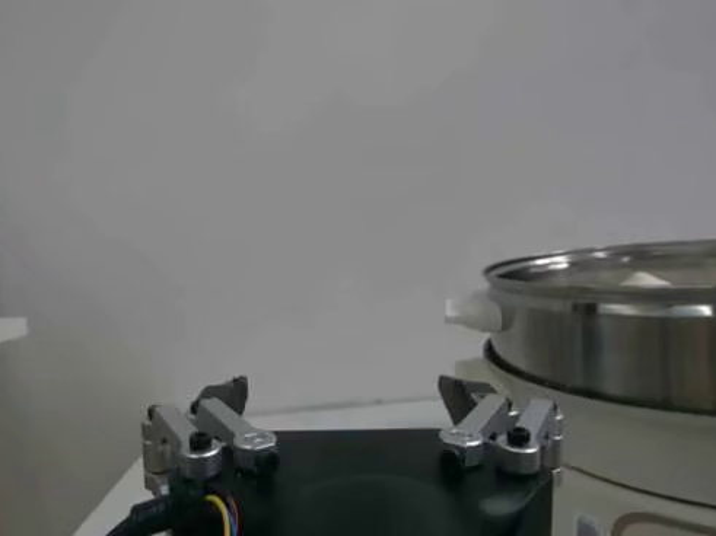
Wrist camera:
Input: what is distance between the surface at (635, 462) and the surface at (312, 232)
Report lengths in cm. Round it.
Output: 49 cm
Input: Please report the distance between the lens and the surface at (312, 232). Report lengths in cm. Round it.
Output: 70 cm
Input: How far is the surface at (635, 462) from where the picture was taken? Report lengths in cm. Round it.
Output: 30 cm
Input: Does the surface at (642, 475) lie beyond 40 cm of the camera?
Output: no
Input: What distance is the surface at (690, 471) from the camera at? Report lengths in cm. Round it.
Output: 28 cm
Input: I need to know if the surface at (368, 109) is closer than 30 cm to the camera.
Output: no
